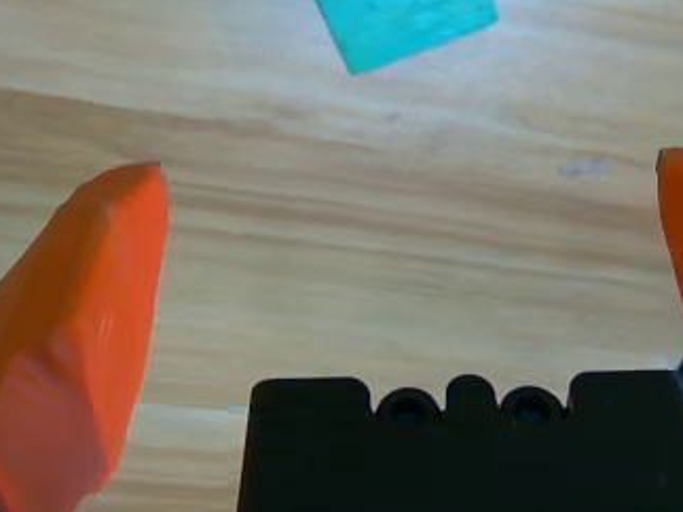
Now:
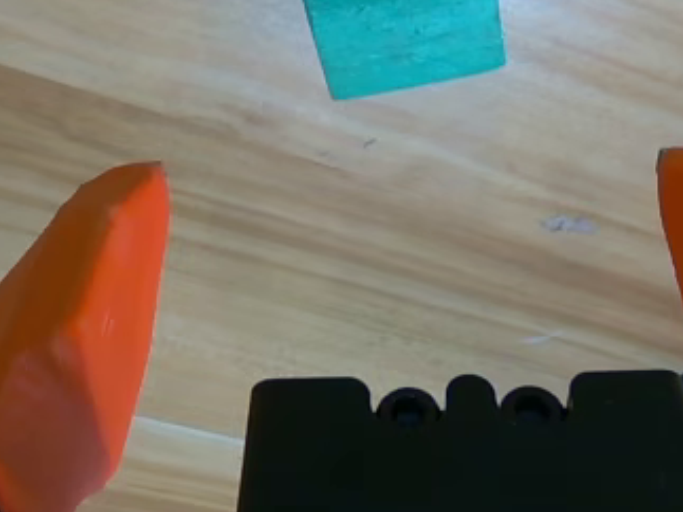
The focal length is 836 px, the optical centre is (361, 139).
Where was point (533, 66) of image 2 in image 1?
[527, 22]
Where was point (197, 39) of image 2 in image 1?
[223, 46]
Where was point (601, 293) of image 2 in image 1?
[630, 228]
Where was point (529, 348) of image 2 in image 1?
[572, 291]
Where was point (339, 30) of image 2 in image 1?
[344, 11]
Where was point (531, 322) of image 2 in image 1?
[569, 266]
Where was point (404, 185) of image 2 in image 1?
[430, 152]
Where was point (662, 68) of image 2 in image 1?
[648, 7]
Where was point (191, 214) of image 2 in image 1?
[241, 209]
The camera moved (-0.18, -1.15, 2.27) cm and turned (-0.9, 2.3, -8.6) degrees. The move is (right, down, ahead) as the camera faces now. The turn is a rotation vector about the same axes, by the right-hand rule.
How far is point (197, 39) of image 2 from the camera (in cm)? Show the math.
Same point in image 1: (223, 46)
Lens distortion: small
With the camera's turn undone = (223, 46) rotated by (0.9, -2.3, 8.6) degrees = (205, 10)
Disparity in y = 10 - 39 = -29 px
Pixels from centre = 10 - 139 = -129 px
Depth = (focal length * move down - pixels from centre * move ahead) / disparity = (836 * (-1.15) - (-129) * 2.27) / (-29) = (-961.4 - (-292.83)) / (-29) = -668.57 / (-29) = 23.1 cm
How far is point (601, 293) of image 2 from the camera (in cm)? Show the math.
Same point in image 1: (630, 228)
Lens distortion: small
With the camera's turn undone = (630, 228) rotated by (0.9, -2.3, 8.6) degrees = (578, 250)
Disparity in y = 250 - 293 = -43 px
Pixels from centre = 250 - 139 = 111 px
Depth = (focal length * move down - pixels from centre * move ahead) / disparity = (836 * (-1.15) - 111 * 2.27) / (-43) = (-961.4 - 251.97) / (-43) = -1213.37 / (-43) = 28.2 cm
